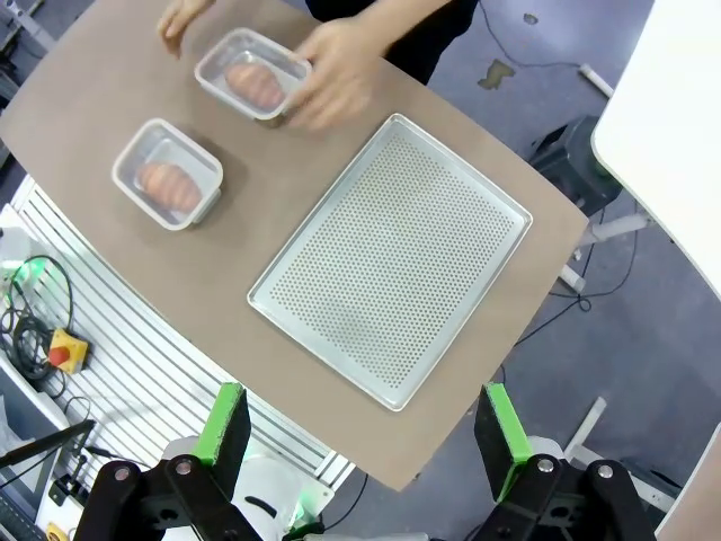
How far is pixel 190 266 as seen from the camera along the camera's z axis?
63.9cm

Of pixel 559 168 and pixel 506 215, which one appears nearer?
pixel 506 215

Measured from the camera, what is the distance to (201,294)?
0.636 m

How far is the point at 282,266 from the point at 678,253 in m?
1.981

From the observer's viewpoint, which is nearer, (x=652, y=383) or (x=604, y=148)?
(x=604, y=148)

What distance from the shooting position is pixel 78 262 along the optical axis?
0.760 metres

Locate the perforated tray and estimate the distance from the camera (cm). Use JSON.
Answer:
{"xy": [393, 257], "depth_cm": 65.4}

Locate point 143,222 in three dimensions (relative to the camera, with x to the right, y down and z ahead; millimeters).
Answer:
(-381, -98, 640)

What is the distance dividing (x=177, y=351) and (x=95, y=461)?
1.201ft

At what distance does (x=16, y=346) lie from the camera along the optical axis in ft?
2.342

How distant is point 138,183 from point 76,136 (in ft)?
0.700

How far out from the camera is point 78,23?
659 millimetres

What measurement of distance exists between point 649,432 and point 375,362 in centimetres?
177.4

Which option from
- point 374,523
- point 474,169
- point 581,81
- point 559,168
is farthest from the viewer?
point 581,81

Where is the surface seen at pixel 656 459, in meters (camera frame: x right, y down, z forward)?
(1.502, 0.920, 1.538)

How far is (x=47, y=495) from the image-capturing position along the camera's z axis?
2.197 ft

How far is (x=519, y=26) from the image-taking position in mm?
1667

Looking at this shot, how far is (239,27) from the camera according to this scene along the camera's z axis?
0.671 meters
